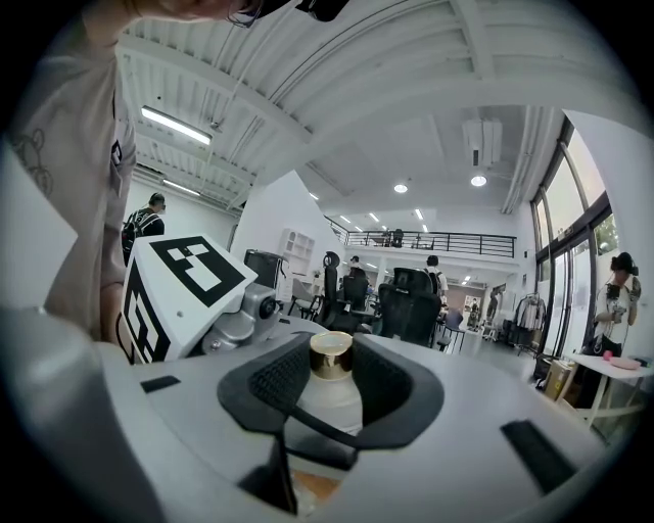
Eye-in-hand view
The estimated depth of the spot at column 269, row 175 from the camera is 2.39 m.
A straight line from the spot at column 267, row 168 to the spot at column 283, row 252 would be 2.06 m long.
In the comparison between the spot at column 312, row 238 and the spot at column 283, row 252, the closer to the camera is the spot at column 283, row 252.
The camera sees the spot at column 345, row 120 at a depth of 1.18 m.
